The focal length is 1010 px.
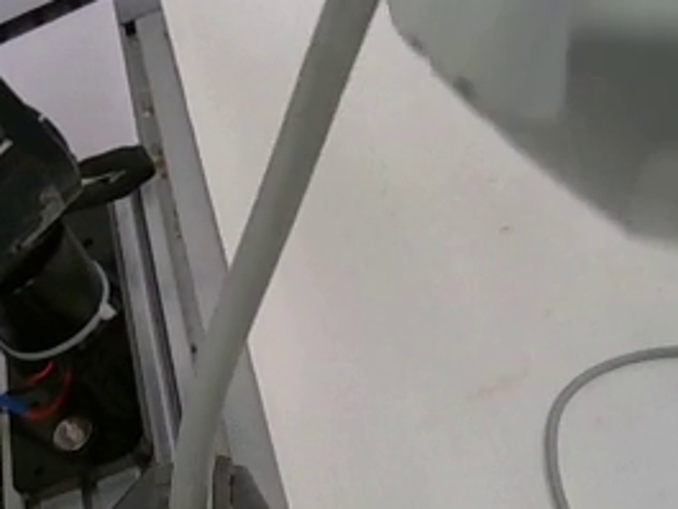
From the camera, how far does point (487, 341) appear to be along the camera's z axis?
448 mm

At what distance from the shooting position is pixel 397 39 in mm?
604

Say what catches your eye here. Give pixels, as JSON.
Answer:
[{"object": "cable", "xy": [303, 185]}]

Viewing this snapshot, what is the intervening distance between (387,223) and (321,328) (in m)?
0.068

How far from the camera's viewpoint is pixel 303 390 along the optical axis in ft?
1.498

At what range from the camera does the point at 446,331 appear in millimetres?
457

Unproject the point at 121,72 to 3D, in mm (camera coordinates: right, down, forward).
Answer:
(-143, -118, 663)

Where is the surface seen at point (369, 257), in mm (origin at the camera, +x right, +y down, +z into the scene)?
(14, 2, 499)

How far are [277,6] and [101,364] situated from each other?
0.284 m

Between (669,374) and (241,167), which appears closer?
(669,374)

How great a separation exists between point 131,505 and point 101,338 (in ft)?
1.281

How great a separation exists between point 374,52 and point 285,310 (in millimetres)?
188

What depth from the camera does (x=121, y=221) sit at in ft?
1.867

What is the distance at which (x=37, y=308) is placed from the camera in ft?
1.535

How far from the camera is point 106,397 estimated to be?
0.475 meters

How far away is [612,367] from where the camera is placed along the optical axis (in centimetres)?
42.2
